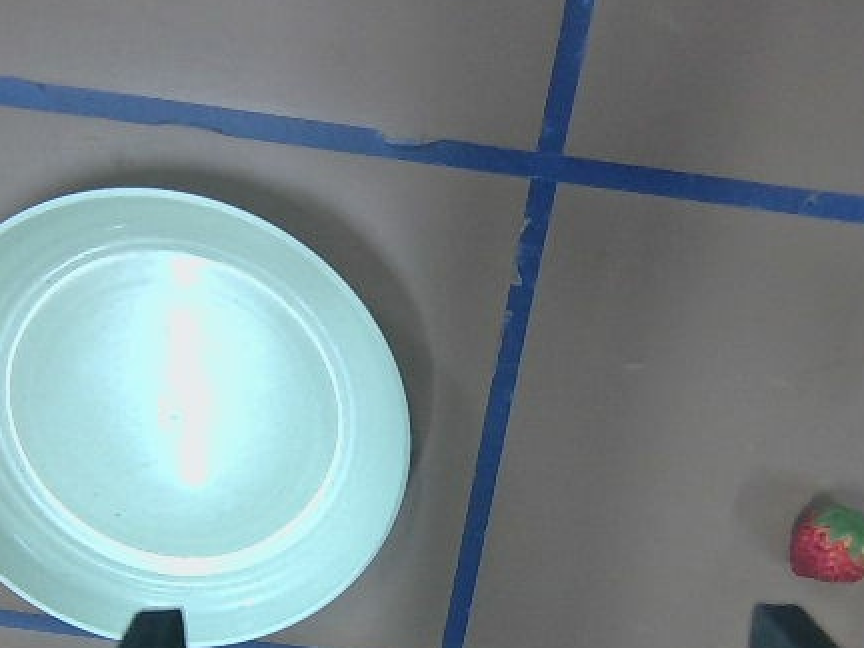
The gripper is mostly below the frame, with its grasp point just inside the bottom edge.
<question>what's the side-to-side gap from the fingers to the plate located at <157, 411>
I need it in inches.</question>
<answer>Best guess: 4.5 inches left.</answer>
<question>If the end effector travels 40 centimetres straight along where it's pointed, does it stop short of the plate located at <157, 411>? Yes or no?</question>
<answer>no</answer>
